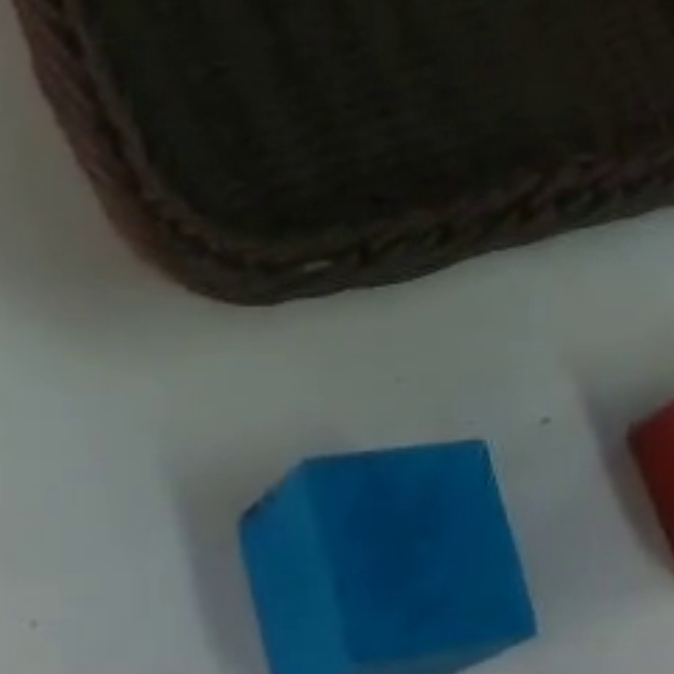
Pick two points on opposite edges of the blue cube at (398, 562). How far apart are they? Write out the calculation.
Physical size: about 6.6 cm
Edges: (253, 597), (513, 535)
Size in the image = sqrt((513 - 253)^2 + (597 - 535)^2) = 267 px
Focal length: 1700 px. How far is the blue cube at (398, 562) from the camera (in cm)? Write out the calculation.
Distance from the camera = focal length * physical size / size in the image = 1700 * 6.6 / 267 = 42.0 cm
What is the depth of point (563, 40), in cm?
52.0
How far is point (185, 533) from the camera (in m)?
0.429
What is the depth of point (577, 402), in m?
0.485
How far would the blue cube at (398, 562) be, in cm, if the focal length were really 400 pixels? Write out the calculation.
Distance from the camera = focal length * physical size / size in the image = 400 * 6.6 / 267 = 9.9 cm
